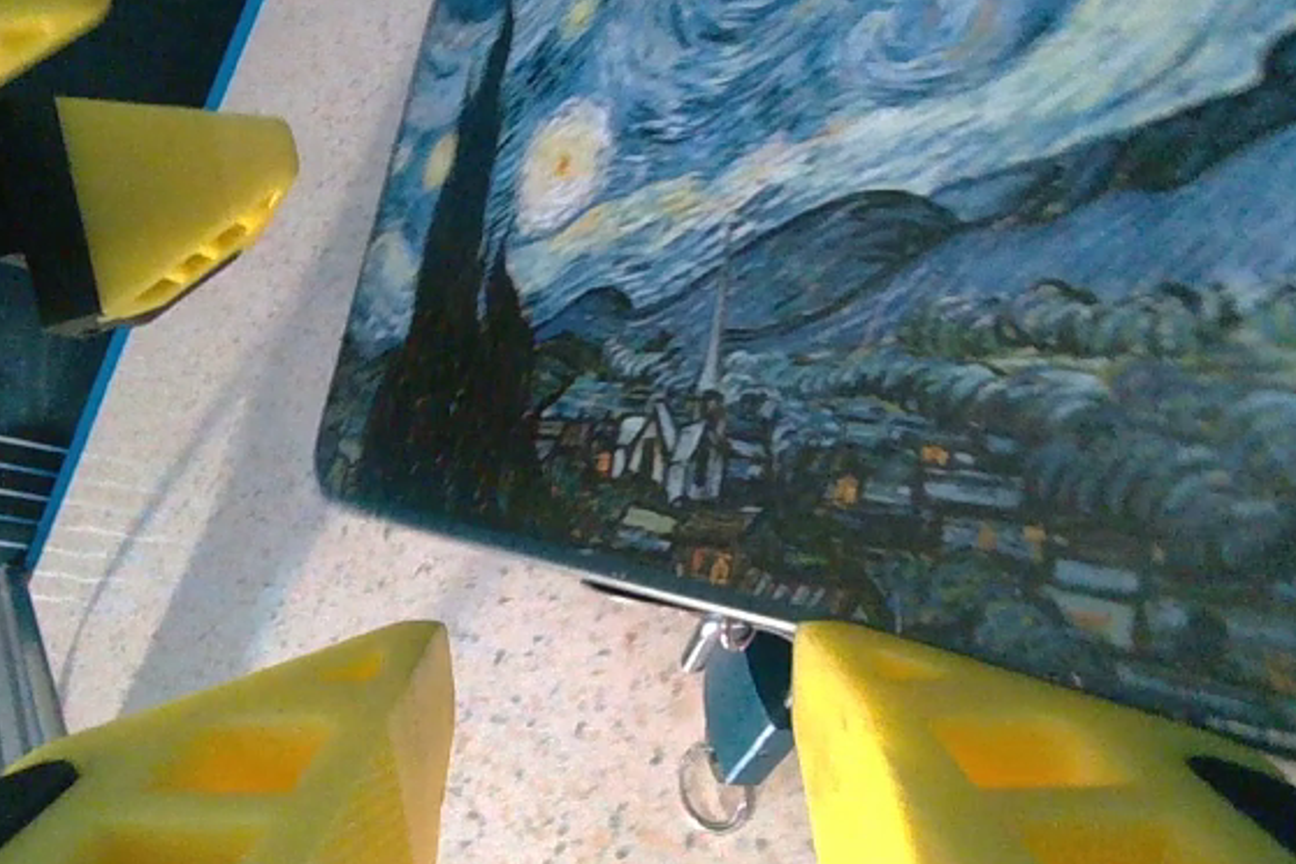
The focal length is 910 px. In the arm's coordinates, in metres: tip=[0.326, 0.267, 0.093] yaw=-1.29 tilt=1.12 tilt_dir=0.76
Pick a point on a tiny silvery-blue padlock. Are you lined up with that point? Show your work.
Tiny silvery-blue padlock: pixel (750, 719)
Going straight down, the gripper lands at: (693, 674)
Offset right in the picture: about -0.034 m, ignoring height (the point only appears right of the landing spot because of the viewpoint)
Offset up in the picture: about 0.000 m
Picture right, in the arm's axes = (cos(yaw), sin(yaw)) = (cos(-1.29), sin(-1.29)) = (0.277, -0.961)
Picture up, in the arm's axes = (-sin(yaw), cos(yaw)) = (0.961, 0.277)
Move = offset right * picture right + offset up * picture up = -0.034 * (0.277, -0.961) + 0.000 * (0.961, 0.277) = (-0.009, 0.033) m
Target = tip + move = (0.326, 0.267) + (-0.009, 0.033) = (0.317, 0.300) m
Length of the move = sqrt((-0.009)^2 + 0.033^2) = 0.034 m
Lined up (within 0.02 m)? 0.034 >= 0.02, so no
